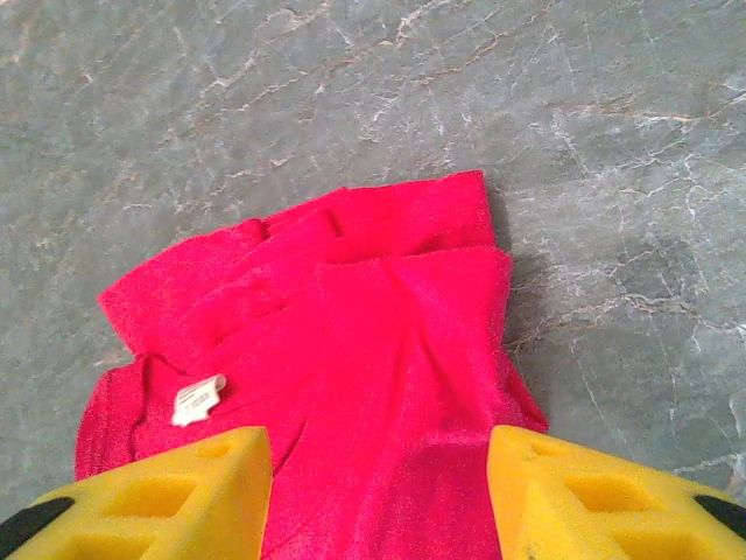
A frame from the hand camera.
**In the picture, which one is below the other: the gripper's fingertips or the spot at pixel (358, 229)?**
the gripper's fingertips

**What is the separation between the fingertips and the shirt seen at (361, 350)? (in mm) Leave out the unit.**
73

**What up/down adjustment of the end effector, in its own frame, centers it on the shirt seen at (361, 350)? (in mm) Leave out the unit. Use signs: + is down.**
24

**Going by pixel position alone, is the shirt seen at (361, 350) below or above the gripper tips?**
above

